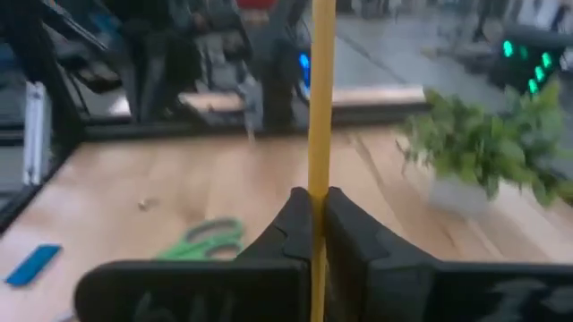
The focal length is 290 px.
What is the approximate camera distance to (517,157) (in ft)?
0.87

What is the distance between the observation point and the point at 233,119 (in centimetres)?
52.6

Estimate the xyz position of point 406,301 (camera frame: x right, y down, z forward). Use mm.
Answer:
(18, 22, 44)

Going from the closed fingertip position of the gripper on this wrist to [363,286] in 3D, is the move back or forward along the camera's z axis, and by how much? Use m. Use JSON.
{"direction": "back", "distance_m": 0.049}

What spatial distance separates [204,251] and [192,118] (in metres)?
0.27

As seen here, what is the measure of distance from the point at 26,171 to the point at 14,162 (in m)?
0.06

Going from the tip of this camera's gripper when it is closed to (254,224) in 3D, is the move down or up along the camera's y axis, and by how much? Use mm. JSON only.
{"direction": "down", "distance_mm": 59}

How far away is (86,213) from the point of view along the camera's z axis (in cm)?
36.4

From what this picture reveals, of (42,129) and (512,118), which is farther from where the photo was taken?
(42,129)

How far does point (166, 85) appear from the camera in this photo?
253 mm

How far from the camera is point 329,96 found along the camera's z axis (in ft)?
0.31

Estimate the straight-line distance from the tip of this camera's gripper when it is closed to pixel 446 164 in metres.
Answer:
0.24

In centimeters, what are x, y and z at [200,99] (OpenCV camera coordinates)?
(-19.2, -13.4, 64.5)

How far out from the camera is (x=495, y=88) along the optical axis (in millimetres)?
2945

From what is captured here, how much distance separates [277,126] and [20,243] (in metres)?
0.38

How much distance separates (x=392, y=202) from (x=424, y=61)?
152.18 inches

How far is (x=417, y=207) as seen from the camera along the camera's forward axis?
0.38m

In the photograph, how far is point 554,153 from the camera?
0.960ft

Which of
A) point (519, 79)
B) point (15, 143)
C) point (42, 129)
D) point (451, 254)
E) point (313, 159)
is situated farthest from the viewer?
point (519, 79)

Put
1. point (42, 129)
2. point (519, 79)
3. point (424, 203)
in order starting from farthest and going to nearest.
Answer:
point (519, 79), point (42, 129), point (424, 203)

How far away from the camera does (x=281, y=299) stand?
0.04 metres

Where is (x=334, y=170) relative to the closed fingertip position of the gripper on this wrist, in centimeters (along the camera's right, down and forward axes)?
(6.2, -0.3, 33.3)

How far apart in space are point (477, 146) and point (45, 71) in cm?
57.8

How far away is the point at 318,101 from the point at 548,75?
3656 millimetres

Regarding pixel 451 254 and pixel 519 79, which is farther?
pixel 519 79

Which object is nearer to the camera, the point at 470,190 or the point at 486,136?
the point at 486,136

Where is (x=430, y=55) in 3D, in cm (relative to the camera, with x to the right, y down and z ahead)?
(186.9, -137.1, 375.8)
